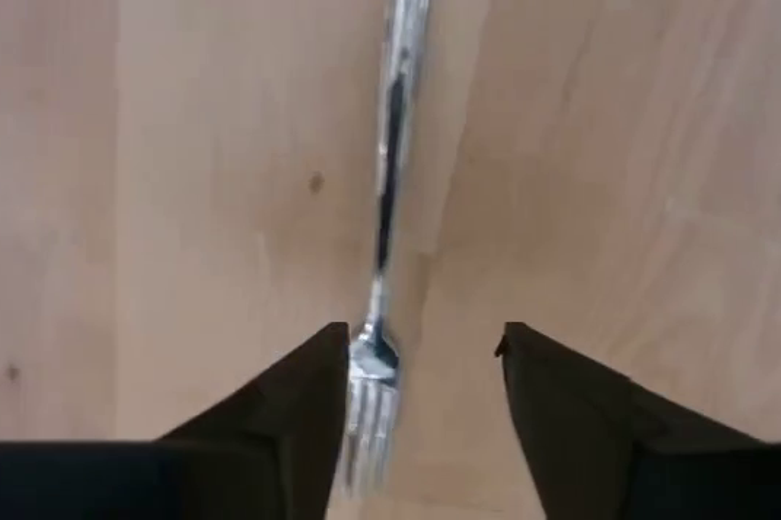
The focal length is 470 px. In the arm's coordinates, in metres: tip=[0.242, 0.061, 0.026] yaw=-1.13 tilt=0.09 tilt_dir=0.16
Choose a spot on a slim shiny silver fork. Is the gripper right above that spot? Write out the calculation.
Slim shiny silver fork: at (382, 273)
Where the gripper would land: (420, 293)
Gap right in the picture ~ -0.011 m
Gap up in the picture ~ 0.006 m
Picture right, in the arm's axes = (cos(yaw), sin(yaw)) = (cos(-1.13), sin(-1.13)) = (0.427, -0.904)
Picture up, in the arm's axes = (-sin(yaw), cos(yaw)) = (0.904, 0.427)
Move = gap right * picture right + gap up * picture up = -0.011 * (0.427, -0.904) + 0.006 * (0.904, 0.427) = (0.001, 0.013) m
Goal = tip + move = (0.242, 0.061) + (0.001, 0.013) = (0.243, 0.074) m
Distance to move = sqrt(0.001**2 + 0.013**2) = 0.013 m
Lined up (within 0.02 m)? 0.013 < 0.02, so yes
